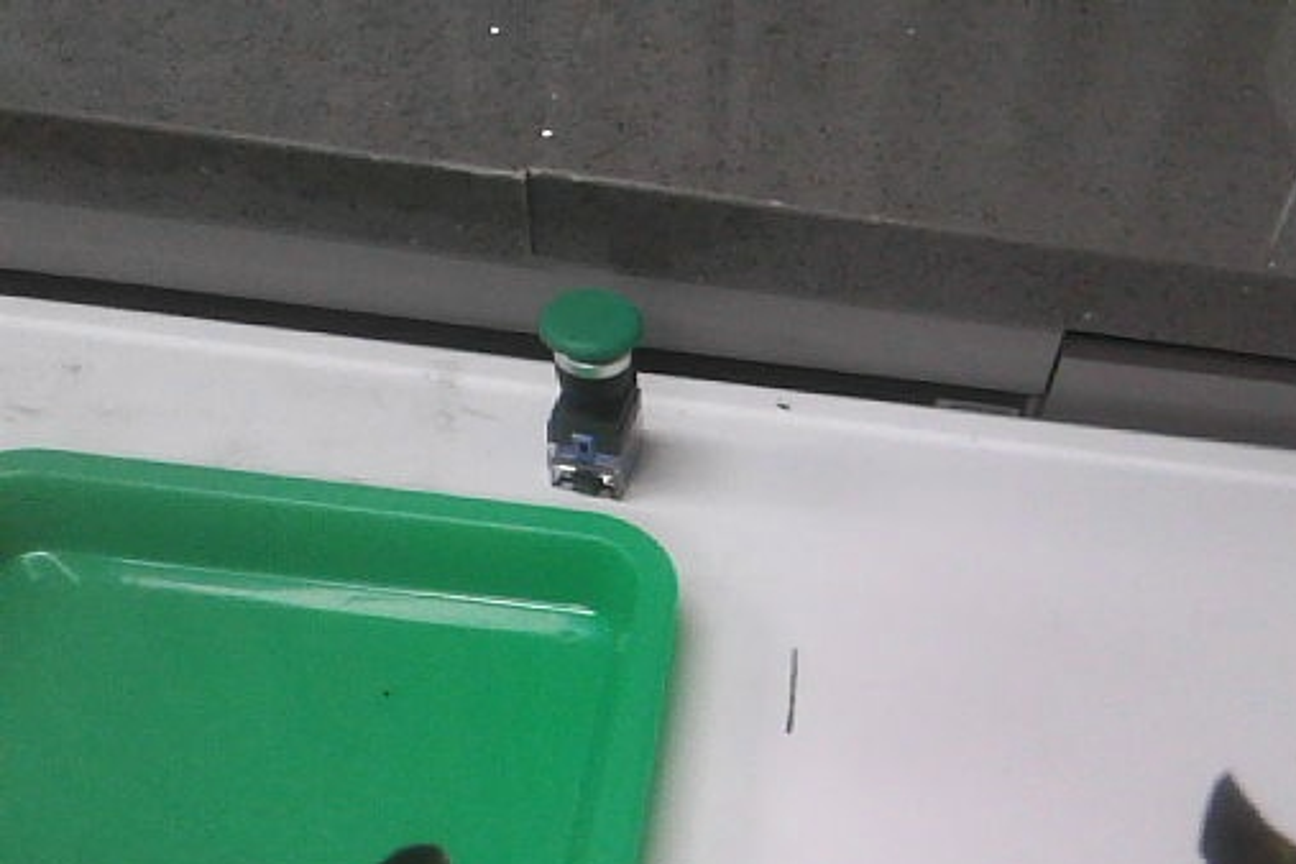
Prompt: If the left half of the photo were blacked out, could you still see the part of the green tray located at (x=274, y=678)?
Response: no

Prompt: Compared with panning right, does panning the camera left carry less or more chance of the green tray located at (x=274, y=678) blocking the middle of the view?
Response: more

